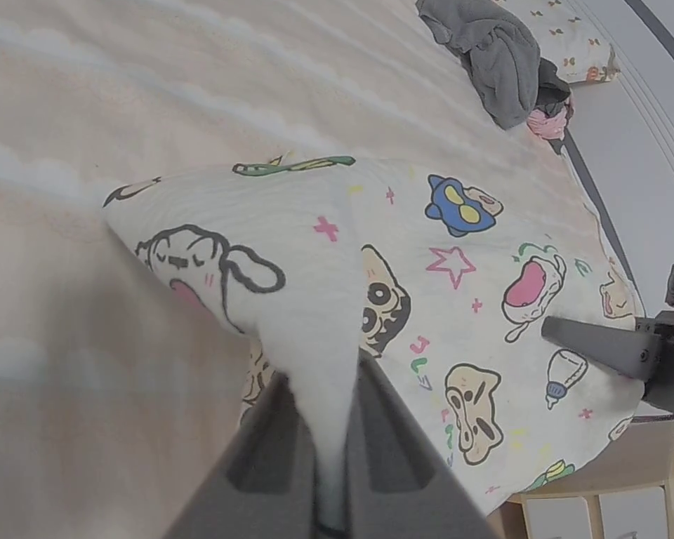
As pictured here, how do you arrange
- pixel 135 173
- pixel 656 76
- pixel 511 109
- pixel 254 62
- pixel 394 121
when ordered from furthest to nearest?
pixel 656 76 → pixel 511 109 → pixel 394 121 → pixel 254 62 → pixel 135 173

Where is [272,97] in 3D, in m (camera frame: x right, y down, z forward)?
(-0.046, -0.118, 0.232)

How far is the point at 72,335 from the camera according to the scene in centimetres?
12.6

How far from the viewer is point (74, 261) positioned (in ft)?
0.435

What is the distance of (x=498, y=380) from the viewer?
18.0 cm

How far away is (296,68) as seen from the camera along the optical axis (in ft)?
0.846

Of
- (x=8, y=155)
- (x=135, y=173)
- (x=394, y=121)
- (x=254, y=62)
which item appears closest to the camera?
(x=8, y=155)

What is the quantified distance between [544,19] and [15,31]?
1.202 metres

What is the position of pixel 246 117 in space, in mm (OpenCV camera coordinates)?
(-59, -95, 213)

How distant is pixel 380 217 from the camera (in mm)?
156

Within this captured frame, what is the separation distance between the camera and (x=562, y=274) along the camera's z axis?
0.196 meters

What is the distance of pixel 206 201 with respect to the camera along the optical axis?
0.107m

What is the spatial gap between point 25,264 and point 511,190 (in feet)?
1.741

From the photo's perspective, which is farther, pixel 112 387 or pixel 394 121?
pixel 394 121

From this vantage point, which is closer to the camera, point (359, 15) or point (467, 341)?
point (467, 341)

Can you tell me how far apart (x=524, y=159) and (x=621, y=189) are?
1.735ft

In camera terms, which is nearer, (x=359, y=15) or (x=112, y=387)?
(x=112, y=387)

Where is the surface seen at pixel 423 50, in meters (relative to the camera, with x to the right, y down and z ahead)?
(0.132, -0.315, 0.462)

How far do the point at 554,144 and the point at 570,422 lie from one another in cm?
86.3

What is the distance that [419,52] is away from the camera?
1.476 ft

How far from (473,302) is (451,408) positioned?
0.051 meters

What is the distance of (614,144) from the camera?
0.847 meters

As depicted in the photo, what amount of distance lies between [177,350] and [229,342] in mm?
26
